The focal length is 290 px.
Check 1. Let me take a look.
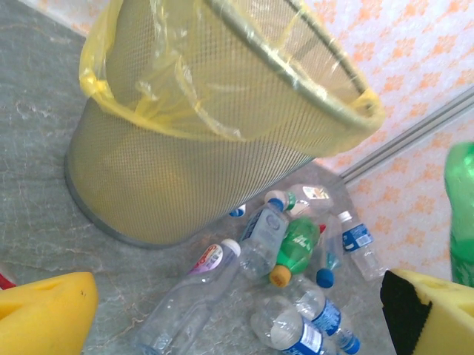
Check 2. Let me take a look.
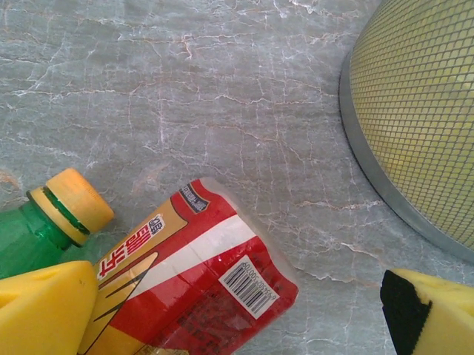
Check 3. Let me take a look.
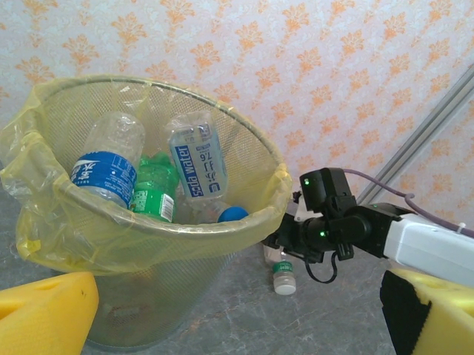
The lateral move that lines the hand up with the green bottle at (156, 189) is 0.093 m to the left.
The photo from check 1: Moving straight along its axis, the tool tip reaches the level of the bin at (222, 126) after 0.126 m.
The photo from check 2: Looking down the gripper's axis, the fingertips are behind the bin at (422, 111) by 0.069 m.
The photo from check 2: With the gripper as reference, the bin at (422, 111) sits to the right.
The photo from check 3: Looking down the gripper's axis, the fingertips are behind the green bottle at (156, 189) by 0.225 m.
